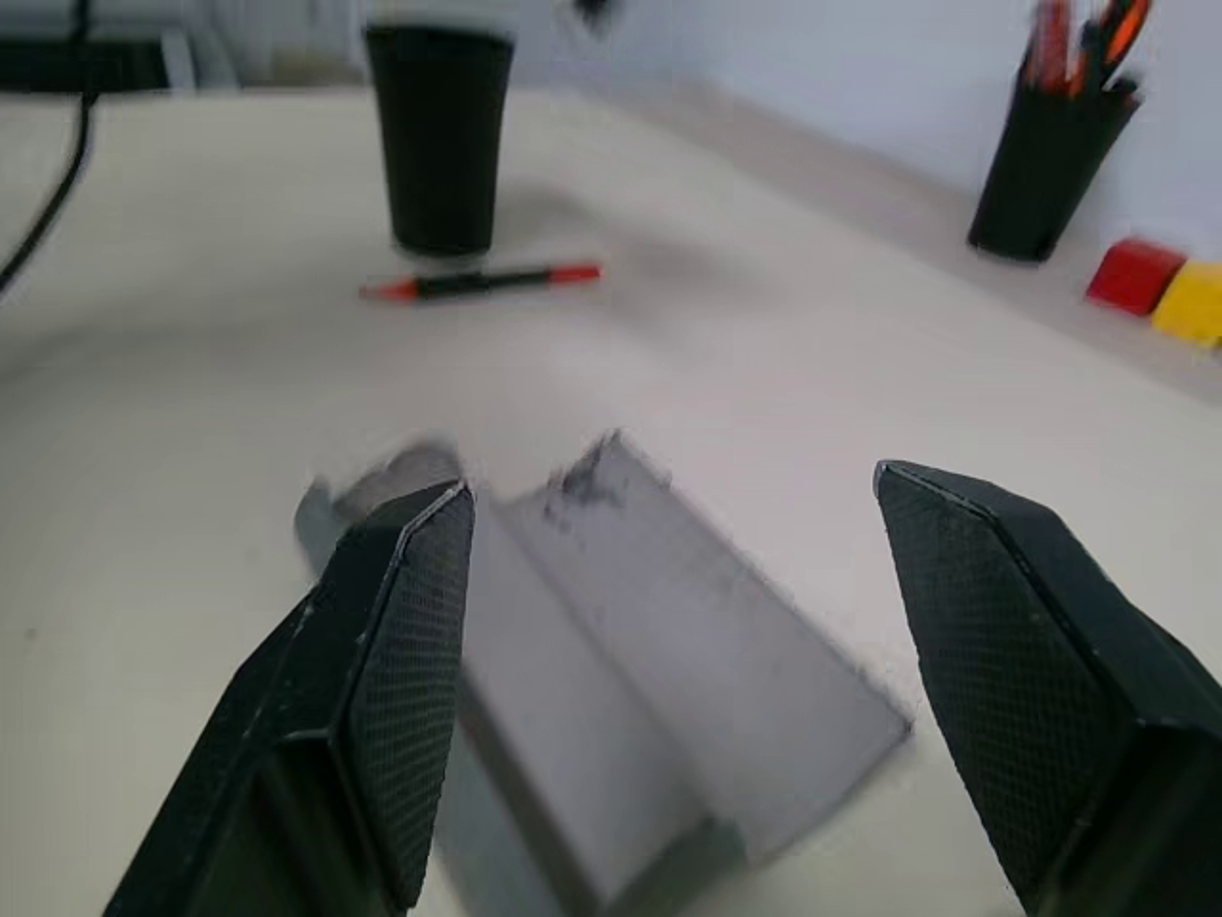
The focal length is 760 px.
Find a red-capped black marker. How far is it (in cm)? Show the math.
Pixel: (484, 281)
Opposite edges: (361, 295), (602, 268)
Size in pixels = √((602 - 361)² + (295 - 268)²) = 243 px
Actual size ≈ 13.9 cm
Distance = focal length × actual size / size in pixels = 760 × 13.9 / 243 = 43.5 cm
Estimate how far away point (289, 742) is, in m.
0.057
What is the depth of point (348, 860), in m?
0.063
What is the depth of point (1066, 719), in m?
0.062
